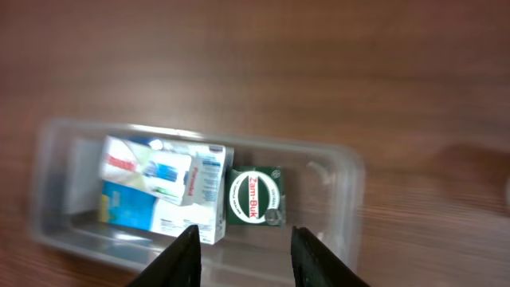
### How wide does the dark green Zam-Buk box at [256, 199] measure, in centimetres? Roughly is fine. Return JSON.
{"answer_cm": 6}

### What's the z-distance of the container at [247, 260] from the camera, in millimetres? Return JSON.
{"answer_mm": 310}

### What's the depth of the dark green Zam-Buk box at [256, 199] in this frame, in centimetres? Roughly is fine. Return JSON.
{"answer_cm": 28}

